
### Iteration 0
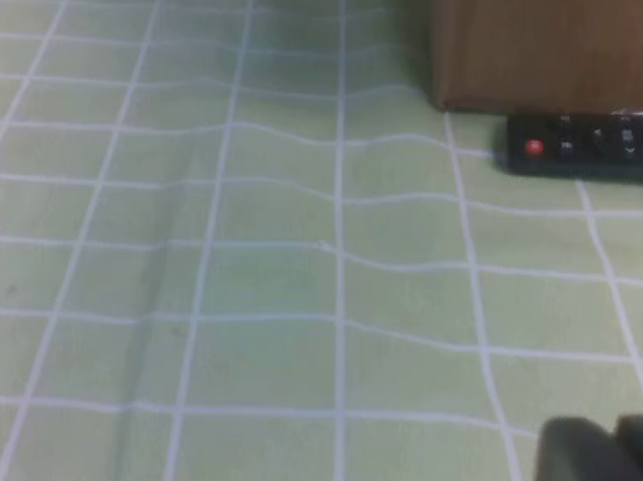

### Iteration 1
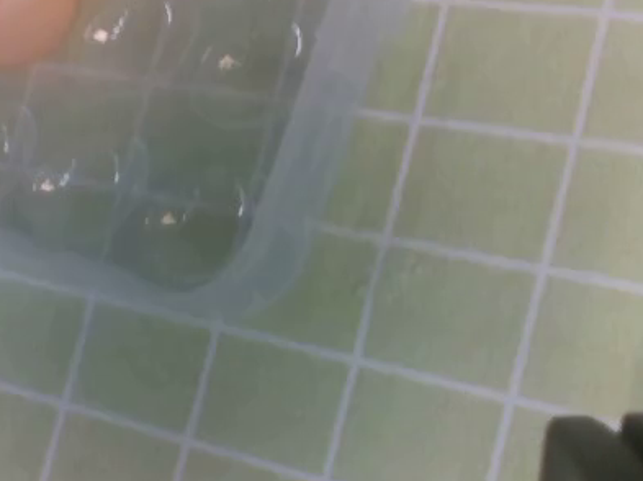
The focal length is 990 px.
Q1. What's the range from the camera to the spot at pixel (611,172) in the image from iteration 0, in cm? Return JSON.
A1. {"answer_cm": 40.0}

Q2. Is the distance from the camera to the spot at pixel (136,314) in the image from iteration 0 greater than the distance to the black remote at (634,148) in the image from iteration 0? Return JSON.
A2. {"answer": false}

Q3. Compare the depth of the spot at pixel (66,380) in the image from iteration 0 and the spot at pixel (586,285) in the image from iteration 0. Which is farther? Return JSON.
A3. {"answer": "spot at pixel (586,285) in the image from iteration 0"}

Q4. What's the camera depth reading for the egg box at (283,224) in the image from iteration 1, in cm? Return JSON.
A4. {"answer_cm": 32.4}

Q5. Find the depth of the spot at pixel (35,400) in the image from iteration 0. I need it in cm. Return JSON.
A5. {"answer_cm": 29.1}

